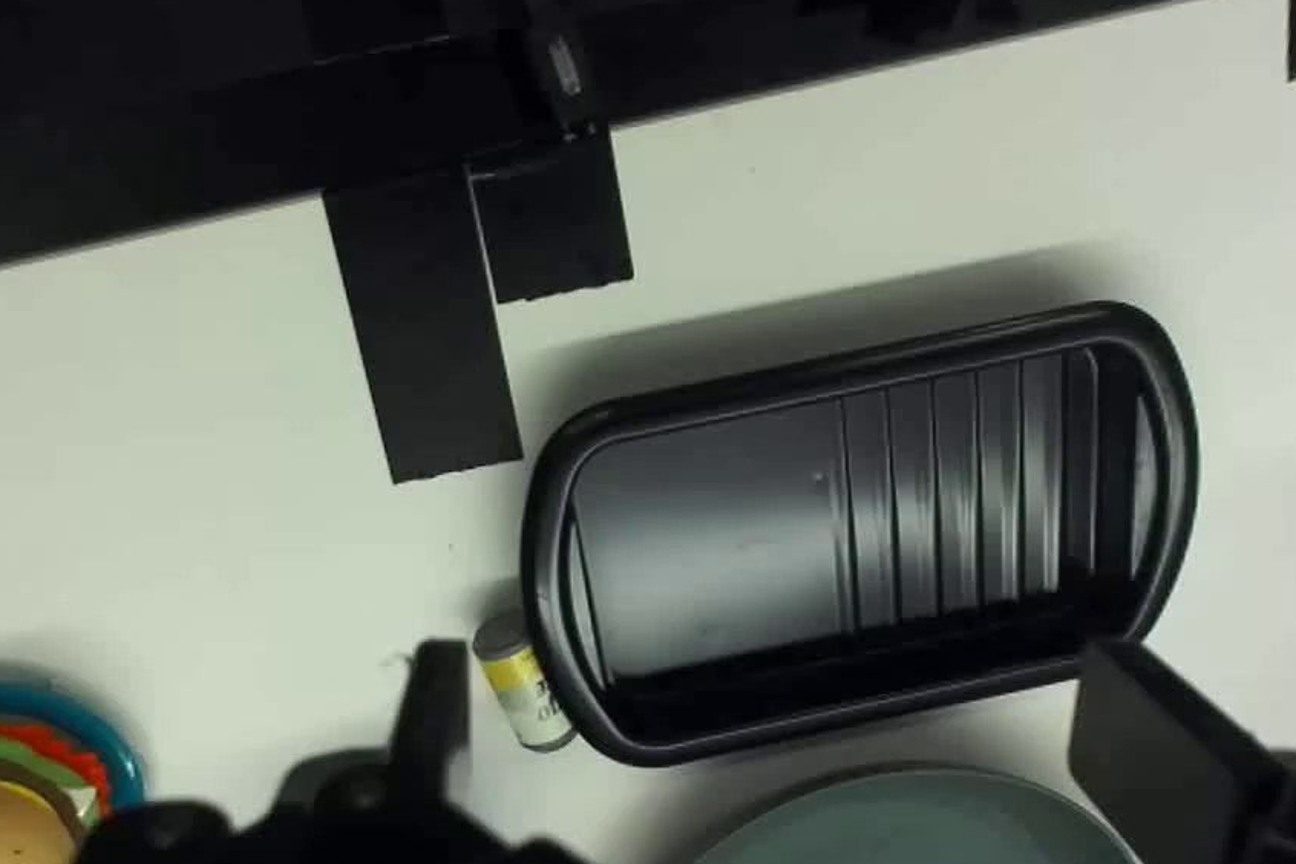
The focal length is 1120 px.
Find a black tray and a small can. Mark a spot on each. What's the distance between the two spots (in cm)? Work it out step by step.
Black tray: at (843, 536), depth ≈ 44.5 cm
Small can: at (503, 648), depth ≈ 42.4 cm
Gap across the image ≈ 14.0 cm
Depth gap = 44.5 − 42.4 = 2.1 cm
Total distance = √(gap across the image² + depth gap²) = √(14.0² + 2.1²) = 14.2 cm
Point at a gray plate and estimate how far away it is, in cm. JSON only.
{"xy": [918, 847], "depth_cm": 51.2}
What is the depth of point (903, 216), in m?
0.403
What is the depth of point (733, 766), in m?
0.489
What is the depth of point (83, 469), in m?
0.408
